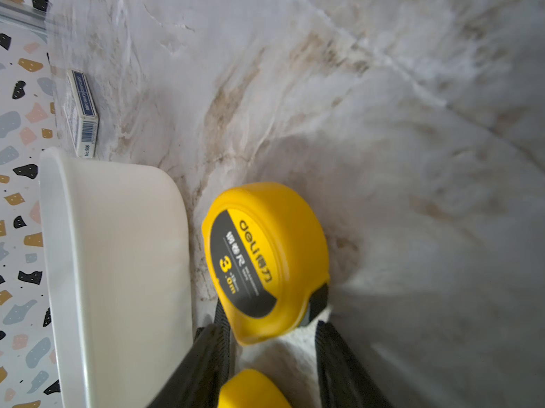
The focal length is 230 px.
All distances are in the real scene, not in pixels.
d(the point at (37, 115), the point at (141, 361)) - 0.693 metres
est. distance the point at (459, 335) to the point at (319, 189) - 0.060 metres
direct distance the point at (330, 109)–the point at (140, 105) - 0.187 metres
